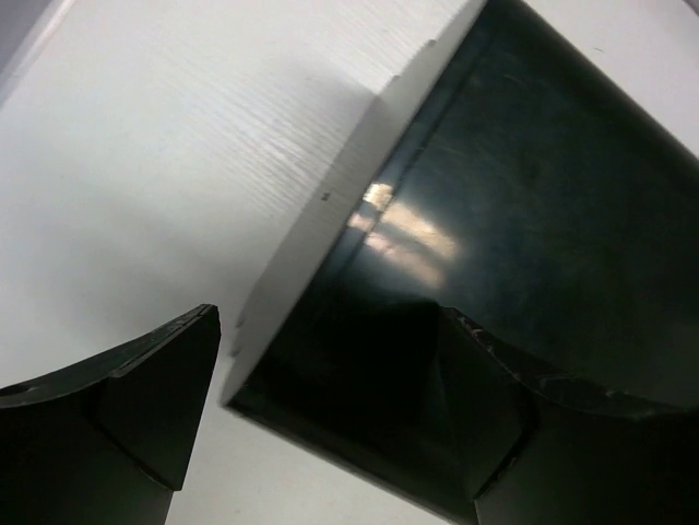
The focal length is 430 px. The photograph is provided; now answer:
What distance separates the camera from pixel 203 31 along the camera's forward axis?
0.961 feet

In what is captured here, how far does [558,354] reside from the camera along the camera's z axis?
16.4cm

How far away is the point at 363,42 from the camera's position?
31.4 centimetres

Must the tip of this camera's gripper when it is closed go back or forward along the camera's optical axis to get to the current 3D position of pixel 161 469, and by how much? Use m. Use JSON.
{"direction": "back", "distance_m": 0.046}

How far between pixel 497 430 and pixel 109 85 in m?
0.314

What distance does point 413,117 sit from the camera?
0.467 ft

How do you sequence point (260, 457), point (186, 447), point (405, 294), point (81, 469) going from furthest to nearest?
point (260, 457) > point (405, 294) > point (186, 447) > point (81, 469)

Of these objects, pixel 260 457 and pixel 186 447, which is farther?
pixel 260 457

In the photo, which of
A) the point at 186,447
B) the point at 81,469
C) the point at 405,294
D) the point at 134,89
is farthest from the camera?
the point at 134,89

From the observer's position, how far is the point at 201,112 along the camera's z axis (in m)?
0.299

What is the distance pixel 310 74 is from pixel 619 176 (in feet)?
0.732

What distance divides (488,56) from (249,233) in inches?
8.38

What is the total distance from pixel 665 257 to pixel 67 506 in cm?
20.5

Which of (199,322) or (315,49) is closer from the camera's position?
(199,322)

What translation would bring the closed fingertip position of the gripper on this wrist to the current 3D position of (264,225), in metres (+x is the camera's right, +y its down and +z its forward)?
(-0.051, -0.047, 0.167)

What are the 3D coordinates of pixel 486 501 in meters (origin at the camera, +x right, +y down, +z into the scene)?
(0.033, 0.053, 0.097)

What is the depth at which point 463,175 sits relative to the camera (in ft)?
0.484

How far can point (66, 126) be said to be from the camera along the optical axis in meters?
0.284

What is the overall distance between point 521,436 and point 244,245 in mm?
264

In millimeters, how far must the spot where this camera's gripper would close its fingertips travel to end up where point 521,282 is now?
73

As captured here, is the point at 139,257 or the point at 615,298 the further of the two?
the point at 139,257

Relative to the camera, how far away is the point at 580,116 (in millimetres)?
154

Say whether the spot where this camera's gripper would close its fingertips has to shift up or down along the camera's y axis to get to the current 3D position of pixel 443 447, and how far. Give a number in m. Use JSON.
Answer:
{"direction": "down", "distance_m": 0.051}

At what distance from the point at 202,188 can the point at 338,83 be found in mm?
125

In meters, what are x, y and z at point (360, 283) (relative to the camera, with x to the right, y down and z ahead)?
(0.007, 0.006, 0.146)

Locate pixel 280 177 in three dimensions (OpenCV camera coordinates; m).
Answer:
(-0.045, -0.065, 0.315)

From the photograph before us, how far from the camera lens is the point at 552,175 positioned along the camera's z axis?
154mm
